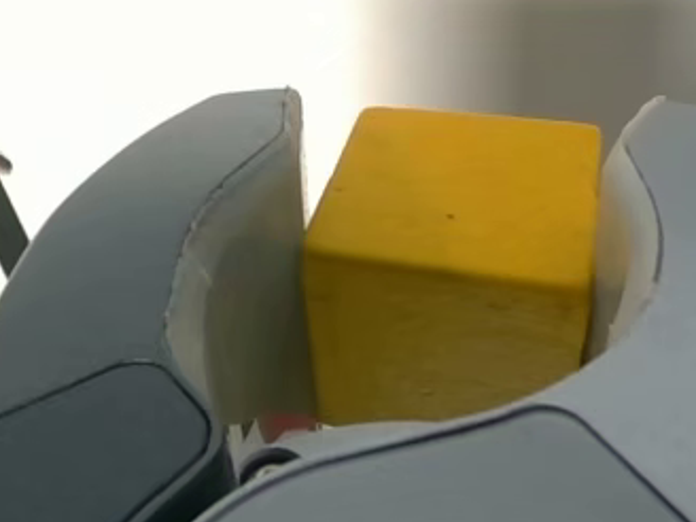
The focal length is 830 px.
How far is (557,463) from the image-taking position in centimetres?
6.1

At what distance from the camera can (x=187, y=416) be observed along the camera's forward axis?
7.1 centimetres

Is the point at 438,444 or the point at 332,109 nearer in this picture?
the point at 438,444

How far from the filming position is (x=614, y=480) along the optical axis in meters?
0.060

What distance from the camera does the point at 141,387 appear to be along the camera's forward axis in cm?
7.3

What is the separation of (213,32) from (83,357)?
0.586 feet

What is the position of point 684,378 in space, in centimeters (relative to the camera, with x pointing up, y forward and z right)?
(-0.9, 6.6, 2.6)

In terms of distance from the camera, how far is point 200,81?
250 millimetres

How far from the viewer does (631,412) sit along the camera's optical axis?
0.210 feet

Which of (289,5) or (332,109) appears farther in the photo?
(332,109)

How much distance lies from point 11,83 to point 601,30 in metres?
0.186

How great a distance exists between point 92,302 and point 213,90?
7.06 inches

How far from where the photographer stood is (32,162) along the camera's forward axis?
288 mm

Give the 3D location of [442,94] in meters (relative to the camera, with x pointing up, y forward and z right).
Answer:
(0.048, 0.235, 0.027)

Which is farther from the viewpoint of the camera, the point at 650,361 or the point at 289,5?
the point at 289,5

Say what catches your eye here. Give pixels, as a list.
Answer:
- yellow cube (450,259)

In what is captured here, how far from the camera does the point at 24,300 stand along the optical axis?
8.2cm

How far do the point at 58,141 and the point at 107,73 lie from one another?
0.038m
